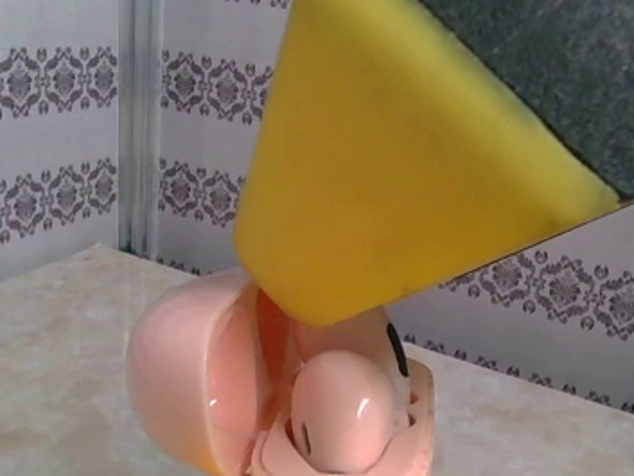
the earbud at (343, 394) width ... 0.012 metres
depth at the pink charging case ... 0.084 metres
